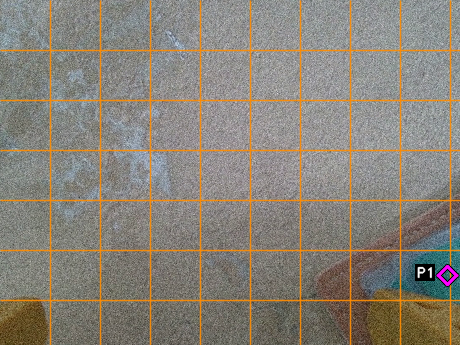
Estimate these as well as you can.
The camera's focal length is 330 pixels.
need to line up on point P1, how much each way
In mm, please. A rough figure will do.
68 mm right, then 11 mm up
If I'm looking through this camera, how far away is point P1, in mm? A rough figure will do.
90 mm
